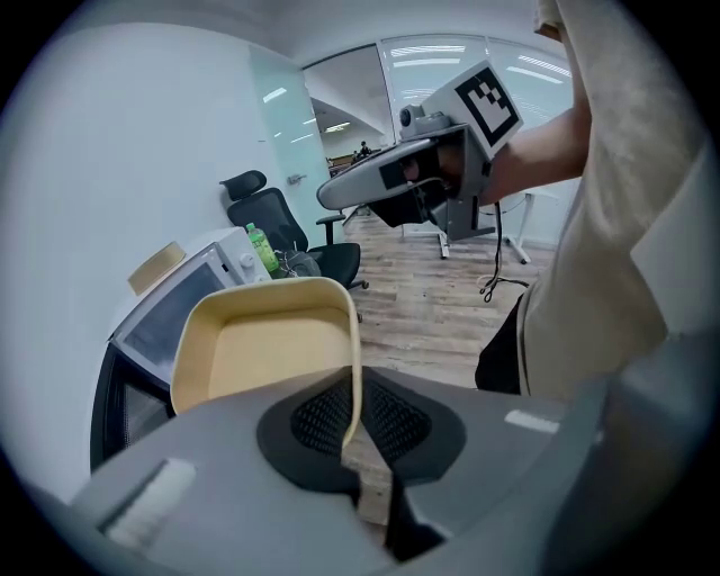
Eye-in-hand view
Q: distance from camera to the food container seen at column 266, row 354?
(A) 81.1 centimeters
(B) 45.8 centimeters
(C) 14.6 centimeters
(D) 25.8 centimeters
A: C
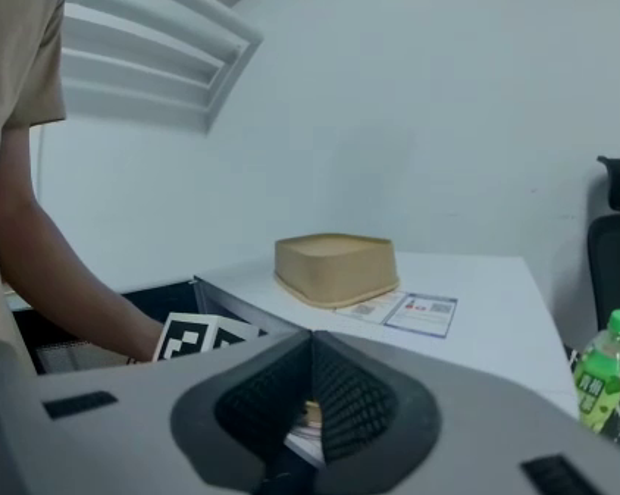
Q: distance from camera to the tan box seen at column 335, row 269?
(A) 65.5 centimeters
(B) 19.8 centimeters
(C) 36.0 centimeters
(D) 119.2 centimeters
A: B
